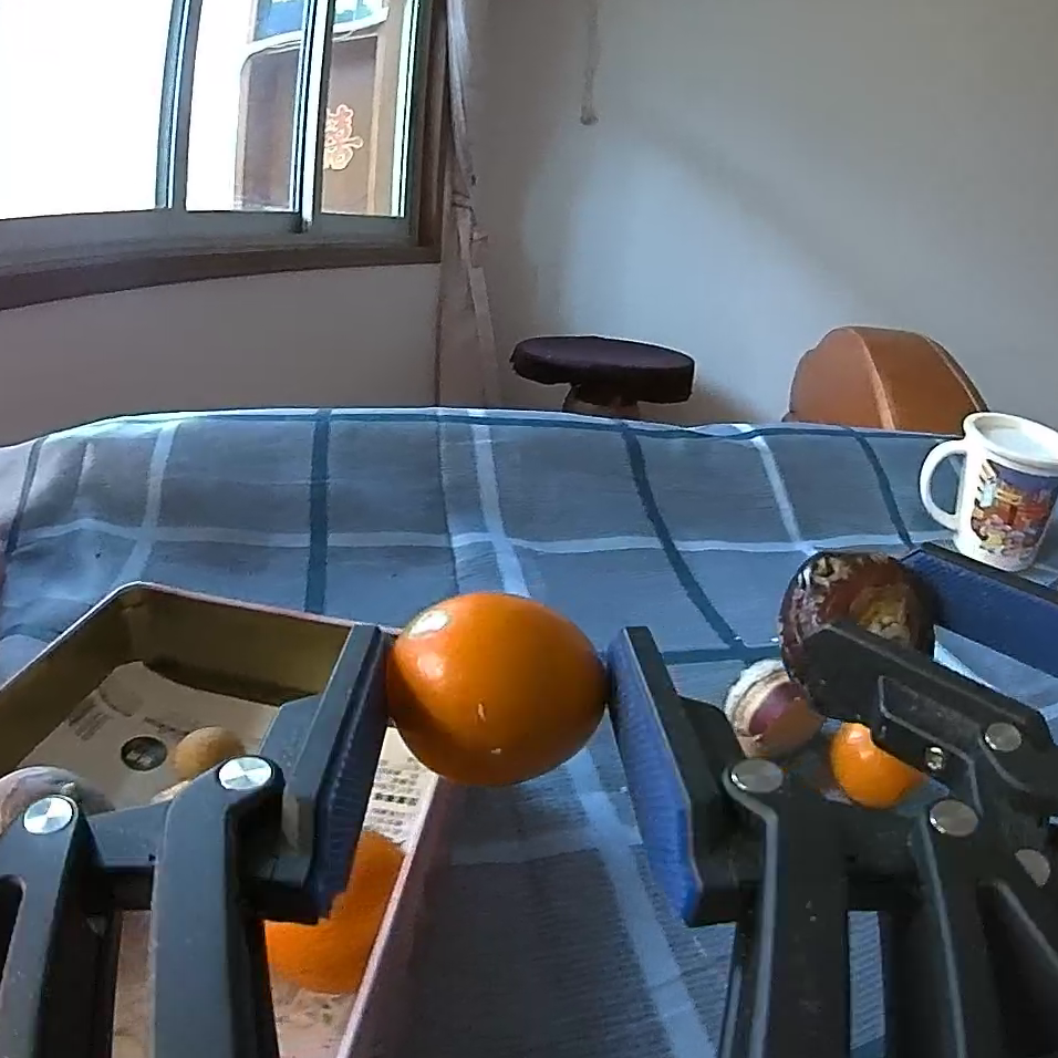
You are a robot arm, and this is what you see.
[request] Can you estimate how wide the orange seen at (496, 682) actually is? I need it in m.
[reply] 0.04
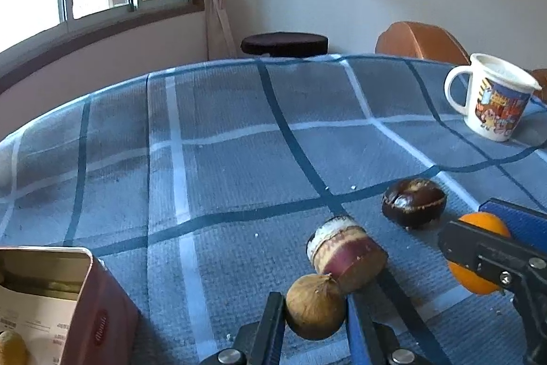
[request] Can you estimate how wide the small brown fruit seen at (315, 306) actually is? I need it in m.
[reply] 0.02
